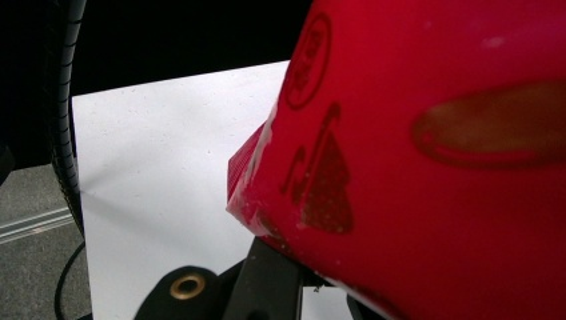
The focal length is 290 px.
### Farther one, point <122, 216> or point <55, 215>?
point <55, 215>

### What's the camera depth reading for point <174, 208>? In mm, please. Roughly is fine. Digits only.
214

### So which is further, point <180, 163> or point <148, 240>?
point <180, 163>

### Which one is less deep in the scene, point <167, 115> or point <31, 278>?
point <167, 115>

